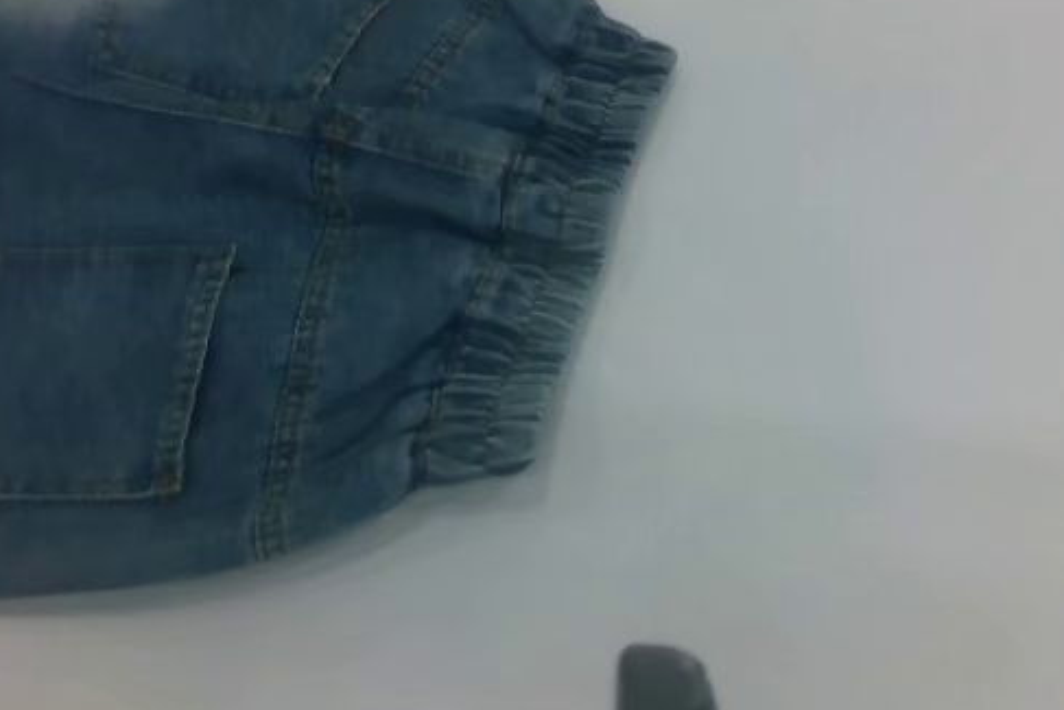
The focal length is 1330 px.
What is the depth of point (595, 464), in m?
0.468
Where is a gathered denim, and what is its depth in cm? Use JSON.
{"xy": [210, 173], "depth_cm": 54.6}
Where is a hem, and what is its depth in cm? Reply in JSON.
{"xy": [532, 298], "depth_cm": 49.7}
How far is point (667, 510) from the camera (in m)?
0.456
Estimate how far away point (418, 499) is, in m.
0.465
